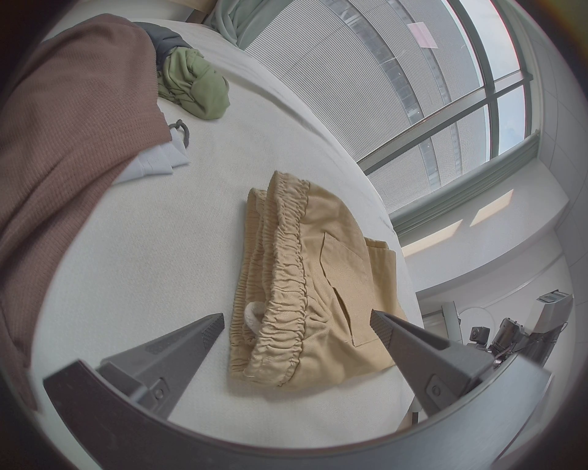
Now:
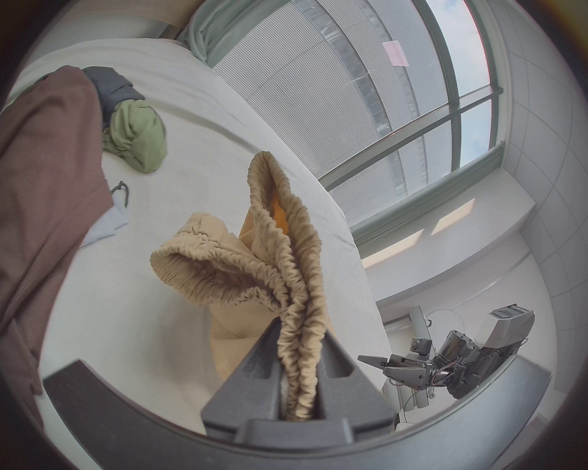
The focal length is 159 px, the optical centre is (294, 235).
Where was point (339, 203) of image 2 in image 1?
[376, 188]
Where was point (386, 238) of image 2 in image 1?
[424, 227]
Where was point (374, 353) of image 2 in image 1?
hidden
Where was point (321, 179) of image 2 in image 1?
[357, 163]
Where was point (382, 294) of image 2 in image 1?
[420, 286]
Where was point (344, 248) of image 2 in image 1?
[388, 233]
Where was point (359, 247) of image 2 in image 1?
[397, 235]
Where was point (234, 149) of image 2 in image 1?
[287, 118]
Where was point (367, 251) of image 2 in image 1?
[404, 241]
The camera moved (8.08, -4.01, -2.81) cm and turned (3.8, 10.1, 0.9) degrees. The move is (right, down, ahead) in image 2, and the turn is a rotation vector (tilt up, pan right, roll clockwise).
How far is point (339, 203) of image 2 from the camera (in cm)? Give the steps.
In image 1: (376, 188)
Lens distortion: too large to triangulate
Depth by eye ≈ 161.4 cm
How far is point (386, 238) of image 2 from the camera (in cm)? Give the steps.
In image 1: (424, 227)
Lens distortion: too large to triangulate
Depth by eye ≈ 198.6 cm
